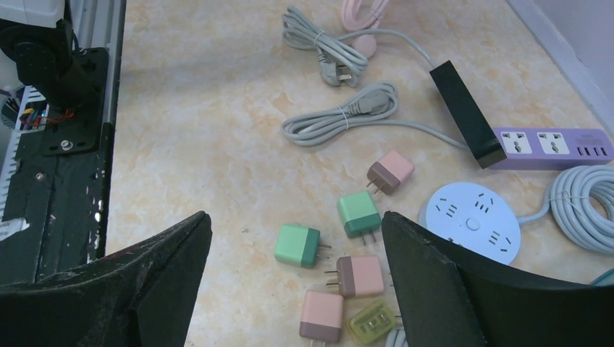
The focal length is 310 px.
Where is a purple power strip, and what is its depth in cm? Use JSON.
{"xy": [542, 148], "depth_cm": 40.3}
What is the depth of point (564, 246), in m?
0.376
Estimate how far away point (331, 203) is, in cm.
39.7
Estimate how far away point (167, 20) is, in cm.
55.1
